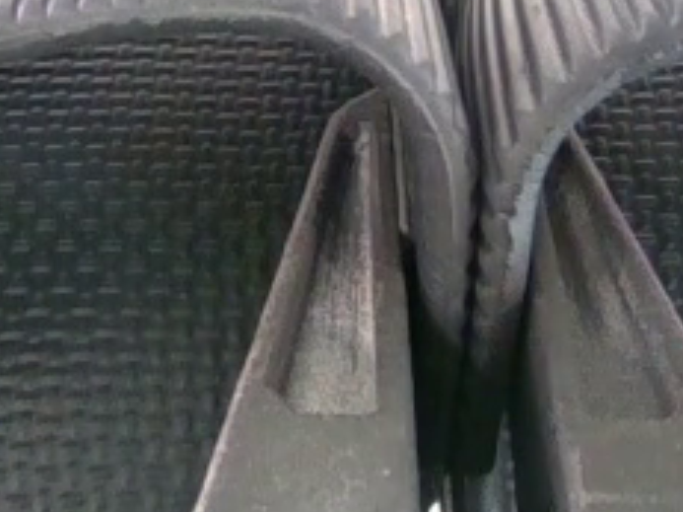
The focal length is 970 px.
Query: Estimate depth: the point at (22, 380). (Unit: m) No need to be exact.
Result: 0.12 m
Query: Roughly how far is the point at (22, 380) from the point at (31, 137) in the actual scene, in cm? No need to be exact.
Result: 3 cm
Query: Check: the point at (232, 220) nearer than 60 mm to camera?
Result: No
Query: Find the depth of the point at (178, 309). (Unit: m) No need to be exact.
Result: 0.13 m
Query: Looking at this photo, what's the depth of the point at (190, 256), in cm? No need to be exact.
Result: 13 cm
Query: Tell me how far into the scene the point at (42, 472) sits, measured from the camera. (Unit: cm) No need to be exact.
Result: 12 cm
